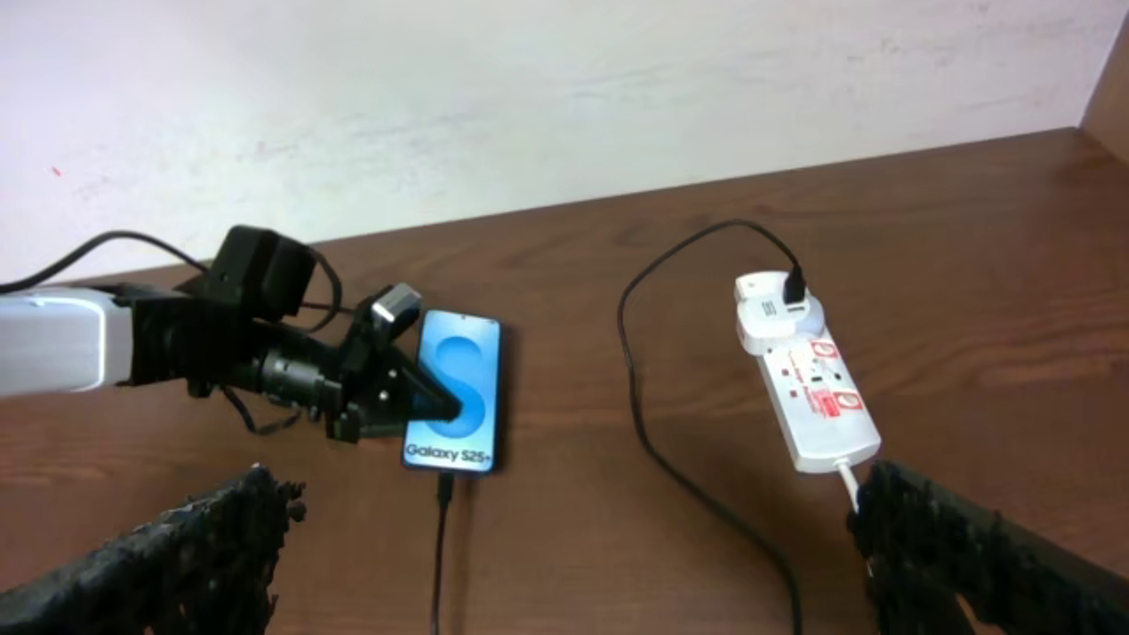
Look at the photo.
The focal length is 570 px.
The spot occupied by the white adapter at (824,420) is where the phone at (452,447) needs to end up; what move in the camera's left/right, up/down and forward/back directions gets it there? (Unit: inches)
right: 11.5 inches, up: 1.2 inches, back: 1.7 inches
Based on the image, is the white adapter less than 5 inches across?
yes
